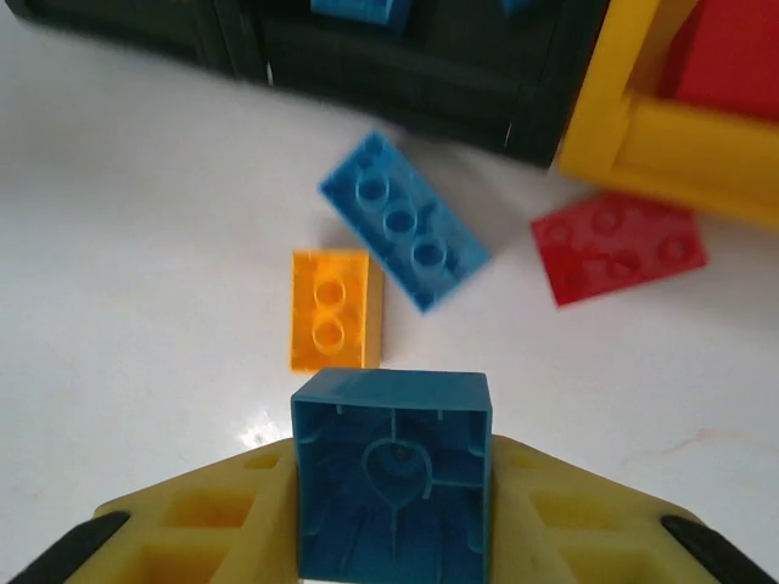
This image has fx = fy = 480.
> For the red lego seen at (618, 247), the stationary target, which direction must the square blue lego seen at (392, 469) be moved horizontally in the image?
Right
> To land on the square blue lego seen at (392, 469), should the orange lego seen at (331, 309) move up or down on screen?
Down
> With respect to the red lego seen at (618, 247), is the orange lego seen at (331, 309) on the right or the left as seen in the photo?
Left
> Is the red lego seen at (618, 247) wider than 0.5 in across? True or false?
True
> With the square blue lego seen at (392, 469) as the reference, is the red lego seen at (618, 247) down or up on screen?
Up
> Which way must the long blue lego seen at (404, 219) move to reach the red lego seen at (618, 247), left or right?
Right
